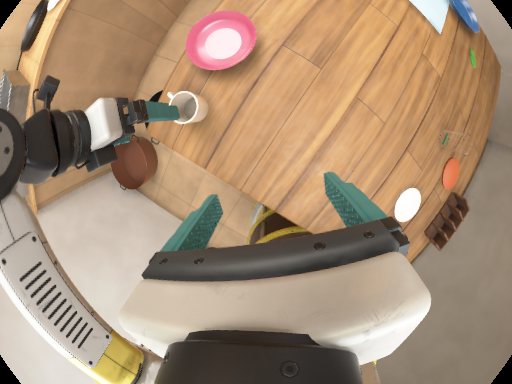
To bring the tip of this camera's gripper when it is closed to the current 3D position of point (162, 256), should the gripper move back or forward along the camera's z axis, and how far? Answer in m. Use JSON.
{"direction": "back", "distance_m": 0.105}

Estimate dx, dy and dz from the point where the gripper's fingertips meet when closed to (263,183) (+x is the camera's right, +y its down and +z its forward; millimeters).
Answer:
(7, -28, 371)

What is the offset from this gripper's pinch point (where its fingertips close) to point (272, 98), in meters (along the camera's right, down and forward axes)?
(0.030, -0.261, 0.275)

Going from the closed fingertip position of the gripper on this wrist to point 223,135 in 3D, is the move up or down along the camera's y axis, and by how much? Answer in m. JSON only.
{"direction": "up", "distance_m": 0.166}

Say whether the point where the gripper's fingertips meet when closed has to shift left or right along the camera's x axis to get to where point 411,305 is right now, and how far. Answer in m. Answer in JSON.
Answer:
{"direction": "right", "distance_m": 0.025}

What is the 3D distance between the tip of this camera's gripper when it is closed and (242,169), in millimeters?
370

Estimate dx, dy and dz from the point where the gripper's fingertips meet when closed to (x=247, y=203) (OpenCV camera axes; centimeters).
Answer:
(-8.3, 8.9, 126.9)

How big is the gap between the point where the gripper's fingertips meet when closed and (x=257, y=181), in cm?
37.2

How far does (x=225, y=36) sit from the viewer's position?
1.272ft

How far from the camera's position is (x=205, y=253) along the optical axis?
3.03 inches

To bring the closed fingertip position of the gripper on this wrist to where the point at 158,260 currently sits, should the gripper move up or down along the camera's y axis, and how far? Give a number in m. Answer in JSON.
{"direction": "down", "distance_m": 0.032}

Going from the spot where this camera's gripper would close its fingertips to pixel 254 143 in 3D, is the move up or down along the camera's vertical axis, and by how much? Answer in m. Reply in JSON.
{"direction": "up", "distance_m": 0.141}

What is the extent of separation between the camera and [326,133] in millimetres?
483

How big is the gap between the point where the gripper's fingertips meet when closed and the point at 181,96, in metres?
0.408

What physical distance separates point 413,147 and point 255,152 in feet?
1.831

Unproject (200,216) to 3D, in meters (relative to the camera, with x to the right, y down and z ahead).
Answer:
(-0.046, 0.020, 0.145)

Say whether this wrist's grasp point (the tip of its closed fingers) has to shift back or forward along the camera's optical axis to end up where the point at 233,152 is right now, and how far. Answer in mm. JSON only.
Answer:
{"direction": "forward", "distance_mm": 342}

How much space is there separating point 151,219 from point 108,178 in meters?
0.637

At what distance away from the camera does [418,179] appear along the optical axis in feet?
1.633

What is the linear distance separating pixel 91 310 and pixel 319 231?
635 millimetres
